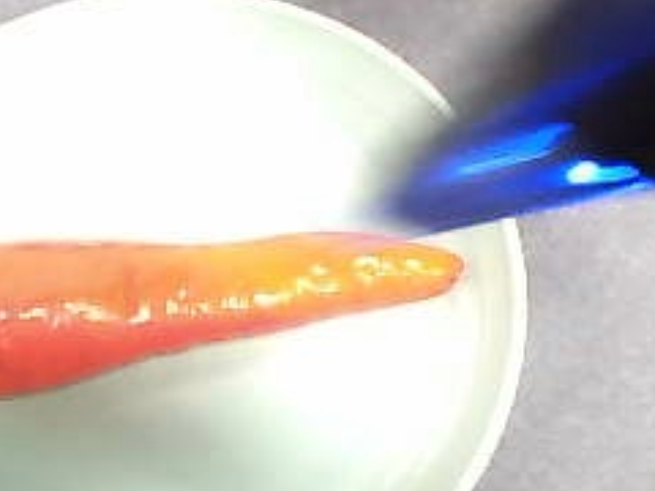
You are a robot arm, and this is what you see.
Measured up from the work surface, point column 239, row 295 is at 1in.
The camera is 13in above the work surface.
